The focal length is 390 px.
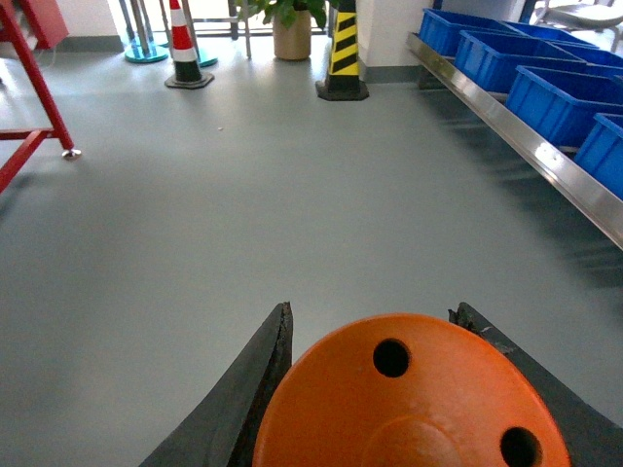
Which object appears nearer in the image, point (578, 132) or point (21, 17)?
point (578, 132)

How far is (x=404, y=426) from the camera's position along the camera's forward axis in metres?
0.06

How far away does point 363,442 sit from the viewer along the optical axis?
0.06 metres

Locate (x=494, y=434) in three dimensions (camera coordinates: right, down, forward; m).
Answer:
(0.028, 0.030, 0.061)

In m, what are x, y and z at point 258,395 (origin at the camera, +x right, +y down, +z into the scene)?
(-0.010, 0.027, 0.067)

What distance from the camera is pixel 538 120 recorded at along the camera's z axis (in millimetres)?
1462

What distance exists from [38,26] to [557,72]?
2.25 m

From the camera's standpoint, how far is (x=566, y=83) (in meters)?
1.62

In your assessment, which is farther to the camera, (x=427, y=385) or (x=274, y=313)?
(x=274, y=313)

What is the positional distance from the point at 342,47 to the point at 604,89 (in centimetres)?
140.0

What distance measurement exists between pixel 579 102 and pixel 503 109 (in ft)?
1.05

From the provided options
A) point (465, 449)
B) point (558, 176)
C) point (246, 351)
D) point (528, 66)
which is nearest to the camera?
point (465, 449)

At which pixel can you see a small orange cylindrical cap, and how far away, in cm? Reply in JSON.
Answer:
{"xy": [414, 399], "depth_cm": 6.4}

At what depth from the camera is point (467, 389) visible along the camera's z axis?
0.210ft

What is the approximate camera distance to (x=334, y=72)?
8.062 ft

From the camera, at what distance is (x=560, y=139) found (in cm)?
139.9

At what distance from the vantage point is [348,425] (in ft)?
0.20
